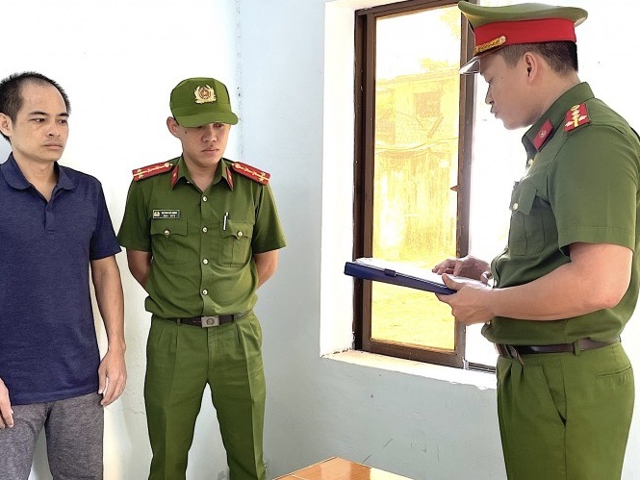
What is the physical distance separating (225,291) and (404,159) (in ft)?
3.12

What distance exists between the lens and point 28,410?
6.18 ft

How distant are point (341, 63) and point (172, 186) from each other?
3.05ft

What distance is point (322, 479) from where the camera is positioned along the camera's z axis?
189cm

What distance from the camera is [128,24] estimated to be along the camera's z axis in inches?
97.9

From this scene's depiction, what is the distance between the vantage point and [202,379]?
7.27 ft

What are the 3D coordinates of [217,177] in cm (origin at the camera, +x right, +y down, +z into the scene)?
(-35, -21, 225)

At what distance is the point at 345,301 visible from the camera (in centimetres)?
284

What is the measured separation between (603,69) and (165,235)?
1.46m

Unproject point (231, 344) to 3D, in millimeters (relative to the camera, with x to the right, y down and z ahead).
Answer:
(-296, 351, 2221)

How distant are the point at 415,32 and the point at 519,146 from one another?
727 mm

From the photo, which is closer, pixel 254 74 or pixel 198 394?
pixel 198 394

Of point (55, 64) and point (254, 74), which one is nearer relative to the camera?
point (55, 64)

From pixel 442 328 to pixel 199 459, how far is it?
1.18 m

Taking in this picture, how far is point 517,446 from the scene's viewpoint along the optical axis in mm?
1503

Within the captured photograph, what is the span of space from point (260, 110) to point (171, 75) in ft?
1.36

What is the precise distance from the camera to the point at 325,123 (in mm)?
2670

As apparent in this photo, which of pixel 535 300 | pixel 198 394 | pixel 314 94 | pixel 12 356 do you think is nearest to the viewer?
pixel 535 300

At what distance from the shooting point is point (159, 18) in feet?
8.52

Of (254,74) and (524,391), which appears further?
(254,74)

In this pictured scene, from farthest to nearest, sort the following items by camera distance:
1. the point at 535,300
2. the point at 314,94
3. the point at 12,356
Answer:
1. the point at 314,94
2. the point at 12,356
3. the point at 535,300

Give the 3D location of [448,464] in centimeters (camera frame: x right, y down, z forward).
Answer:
(46, 80, 238)

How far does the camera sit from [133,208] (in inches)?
88.7
